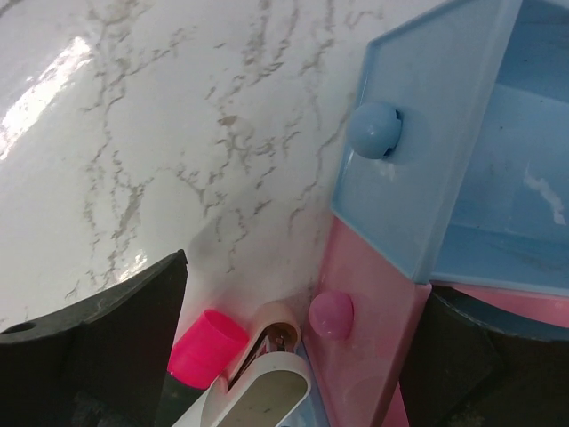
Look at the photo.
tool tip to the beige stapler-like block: 48 millimetres
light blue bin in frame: YES
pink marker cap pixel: <206, 350>
